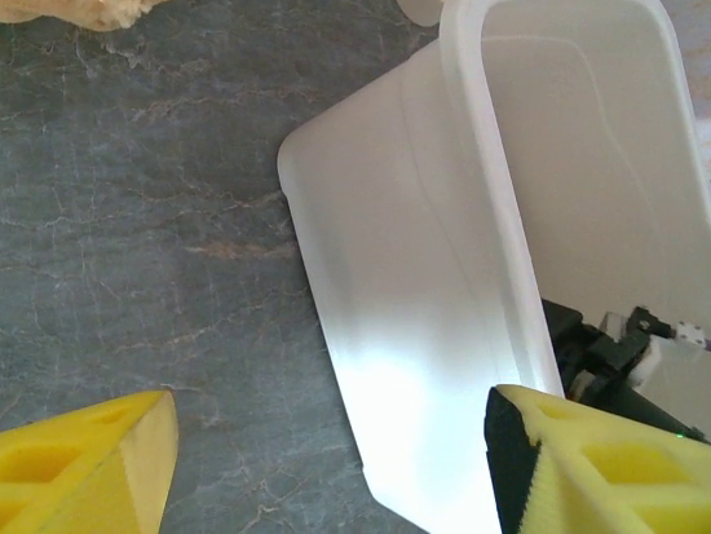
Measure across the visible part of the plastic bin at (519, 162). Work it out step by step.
Real size ≈ 26.4 cm
Edge pixels: (316, 300), (709, 189)
Size in pixels = √((709 − 316)² + (300 − 189)²) = 408 px
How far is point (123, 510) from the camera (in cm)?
7.1
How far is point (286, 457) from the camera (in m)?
0.325
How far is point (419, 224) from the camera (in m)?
0.242
